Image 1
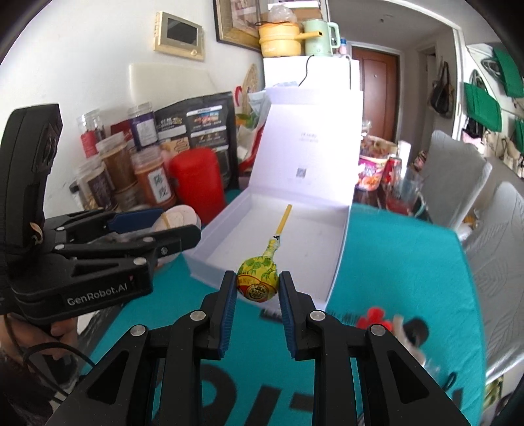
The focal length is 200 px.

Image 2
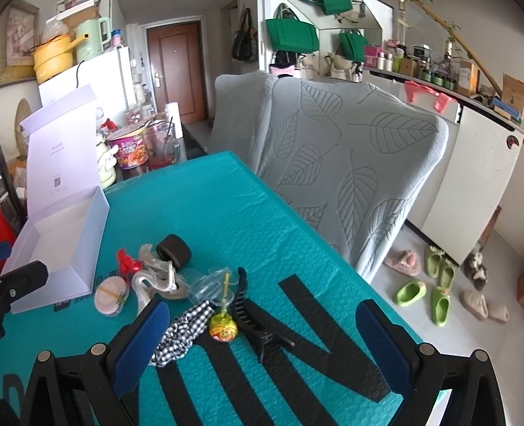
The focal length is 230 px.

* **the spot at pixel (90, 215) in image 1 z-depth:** 13 centimeters.
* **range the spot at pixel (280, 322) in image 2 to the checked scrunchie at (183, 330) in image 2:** 10 centimeters.
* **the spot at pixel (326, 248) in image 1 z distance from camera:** 34 centimeters.
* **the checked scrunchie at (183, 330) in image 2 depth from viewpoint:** 18 centimeters.
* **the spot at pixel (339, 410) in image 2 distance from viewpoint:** 13 centimeters.
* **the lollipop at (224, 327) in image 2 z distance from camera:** 19 centimeters.
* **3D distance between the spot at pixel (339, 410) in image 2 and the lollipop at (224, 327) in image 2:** 13 centimeters.
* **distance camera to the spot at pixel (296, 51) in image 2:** 154 centimeters.
